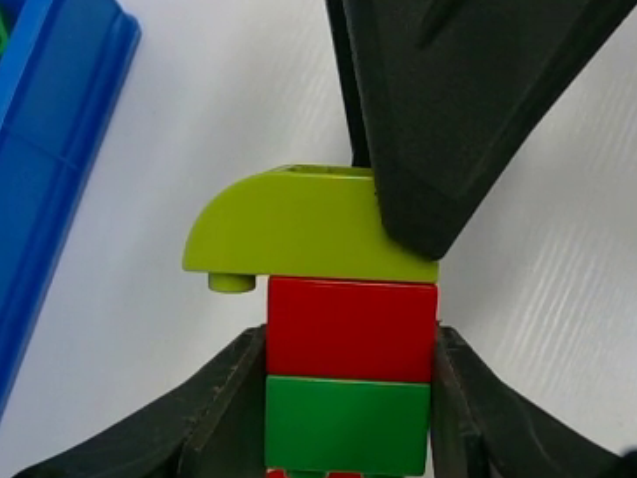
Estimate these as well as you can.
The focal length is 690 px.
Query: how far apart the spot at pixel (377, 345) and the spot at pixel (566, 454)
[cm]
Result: About 5.7 centimeters.
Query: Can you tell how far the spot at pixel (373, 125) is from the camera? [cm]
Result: About 11.6 centimeters.
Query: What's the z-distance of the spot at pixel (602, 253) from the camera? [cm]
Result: About 32.2 centimeters.
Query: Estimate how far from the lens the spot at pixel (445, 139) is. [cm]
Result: About 11.5 centimeters.
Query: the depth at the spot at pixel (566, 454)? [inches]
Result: About 3.0 inches.
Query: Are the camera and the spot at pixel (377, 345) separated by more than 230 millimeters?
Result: No.
